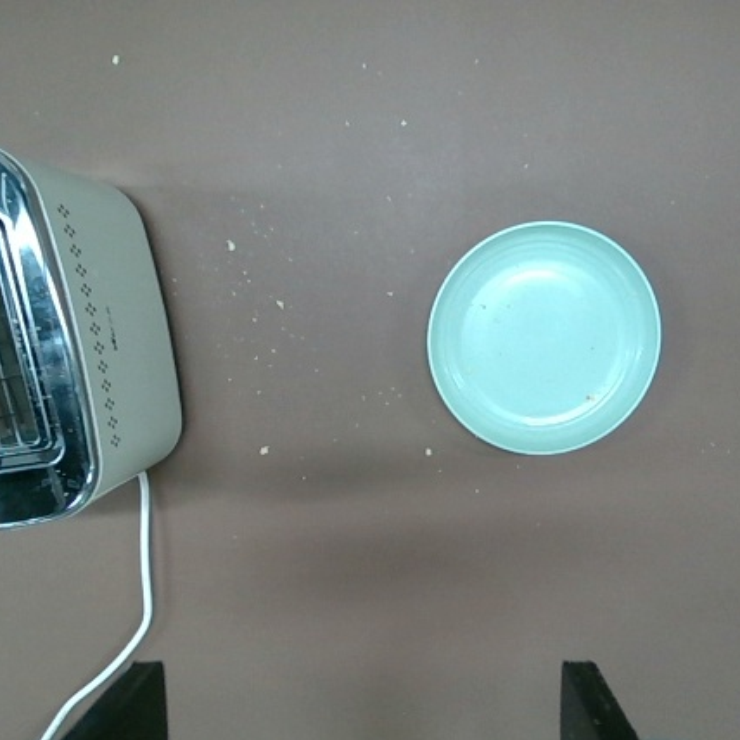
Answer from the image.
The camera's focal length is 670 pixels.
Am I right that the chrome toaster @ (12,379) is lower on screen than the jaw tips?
No.

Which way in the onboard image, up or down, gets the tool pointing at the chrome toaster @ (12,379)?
Move up in the image.

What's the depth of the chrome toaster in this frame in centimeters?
45.3 cm or so.

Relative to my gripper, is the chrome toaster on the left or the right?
left

